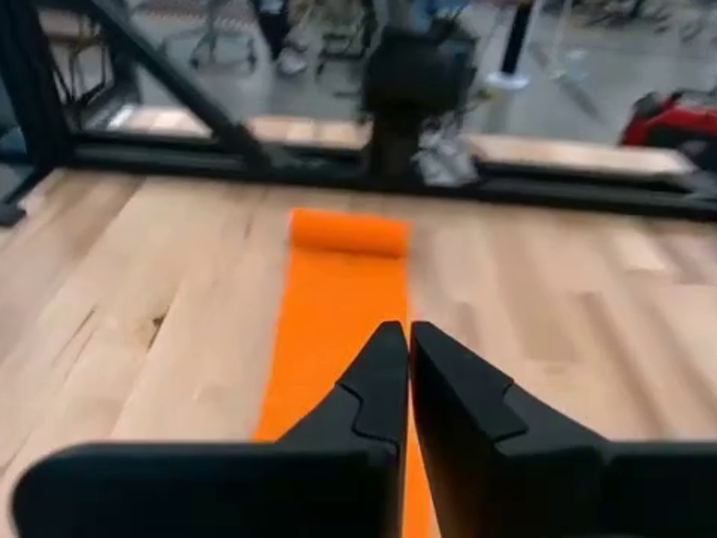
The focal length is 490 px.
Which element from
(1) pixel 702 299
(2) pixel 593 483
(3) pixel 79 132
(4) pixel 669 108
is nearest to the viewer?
(2) pixel 593 483

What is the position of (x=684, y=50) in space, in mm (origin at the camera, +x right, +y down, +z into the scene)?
(2863, -1918, 4173)

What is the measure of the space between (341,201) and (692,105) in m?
2.35

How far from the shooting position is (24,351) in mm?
320

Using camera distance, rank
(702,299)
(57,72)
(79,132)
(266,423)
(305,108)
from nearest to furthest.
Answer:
1. (266,423)
2. (702,299)
3. (57,72)
4. (79,132)
5. (305,108)

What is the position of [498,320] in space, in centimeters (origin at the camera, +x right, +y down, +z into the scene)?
(11.0, 4.1, 38.1)

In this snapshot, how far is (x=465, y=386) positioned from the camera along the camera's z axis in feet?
0.24

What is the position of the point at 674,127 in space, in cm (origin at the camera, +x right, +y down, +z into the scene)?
(140.3, -62.6, 211.8)

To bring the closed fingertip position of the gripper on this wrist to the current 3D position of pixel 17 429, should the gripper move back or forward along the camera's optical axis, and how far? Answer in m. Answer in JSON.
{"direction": "forward", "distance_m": 0.167}

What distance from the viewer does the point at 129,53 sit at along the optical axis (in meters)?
0.44

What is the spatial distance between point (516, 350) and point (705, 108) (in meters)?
2.43

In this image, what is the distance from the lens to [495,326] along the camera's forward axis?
1.230 ft

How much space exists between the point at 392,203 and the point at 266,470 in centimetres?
48.1

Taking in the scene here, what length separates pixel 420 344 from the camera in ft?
0.30

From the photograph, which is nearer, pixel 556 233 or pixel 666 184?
pixel 556 233

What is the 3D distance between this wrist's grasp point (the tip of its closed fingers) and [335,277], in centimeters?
29.6

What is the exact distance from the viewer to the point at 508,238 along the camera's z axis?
47.2 cm

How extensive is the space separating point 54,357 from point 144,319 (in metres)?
0.06

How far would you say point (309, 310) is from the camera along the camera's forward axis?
0.37m

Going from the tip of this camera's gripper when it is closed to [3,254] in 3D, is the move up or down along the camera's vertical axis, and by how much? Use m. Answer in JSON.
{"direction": "up", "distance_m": 0.029}

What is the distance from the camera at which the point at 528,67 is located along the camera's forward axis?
3.53 m

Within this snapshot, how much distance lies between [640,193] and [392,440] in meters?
0.59

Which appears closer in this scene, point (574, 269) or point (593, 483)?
point (593, 483)

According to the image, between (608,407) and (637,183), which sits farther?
(637,183)

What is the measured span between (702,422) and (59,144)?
0.62 m

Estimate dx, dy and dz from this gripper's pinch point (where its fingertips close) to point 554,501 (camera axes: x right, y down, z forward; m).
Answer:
(0.008, 0.004, -0.065)

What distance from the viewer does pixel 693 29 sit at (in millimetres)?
4053
